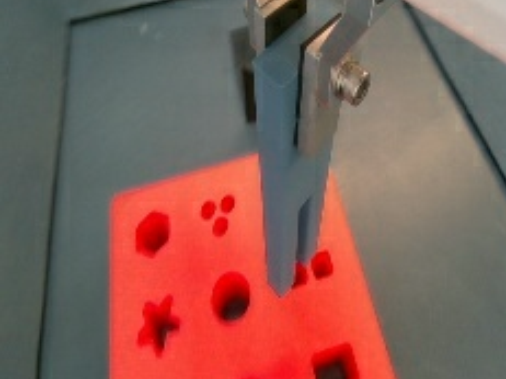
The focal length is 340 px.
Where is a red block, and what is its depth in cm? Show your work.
Pixel: (198, 325)
Opposite edges: (110, 309), (373, 309)
Apparent size = 373 - 110 = 263 px
Physical size ~ 23.3 cm
Depth = focal length * physical size / apparent size = 340 * 23.3 / 263 = 30.1 cm
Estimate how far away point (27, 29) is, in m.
0.465
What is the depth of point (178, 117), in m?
0.461
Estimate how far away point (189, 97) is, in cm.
47.5
